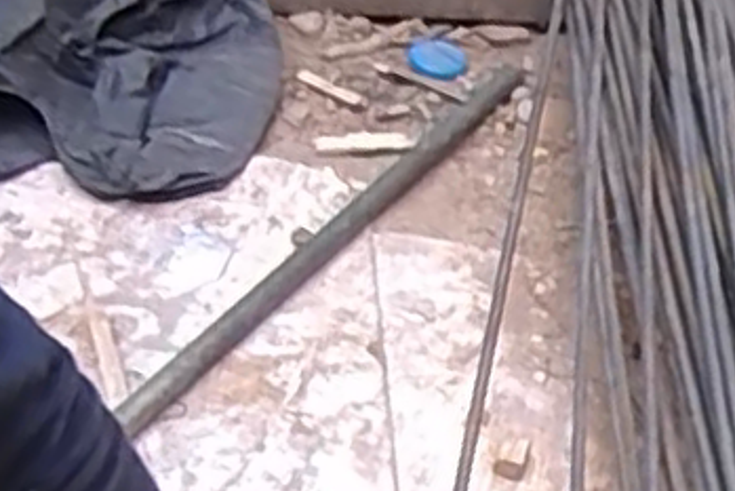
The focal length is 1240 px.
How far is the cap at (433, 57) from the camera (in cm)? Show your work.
Endpoints: (406, 53), (467, 64)
Physical size ≈ 6.0 cm
Size in pixels = √((467 − 406)² + (64 − 53)²) = 62 px
Distance = focal length × physical size ÷ size in pixels = 1240 × 6.0 ÷ 62 = 120.0 cm
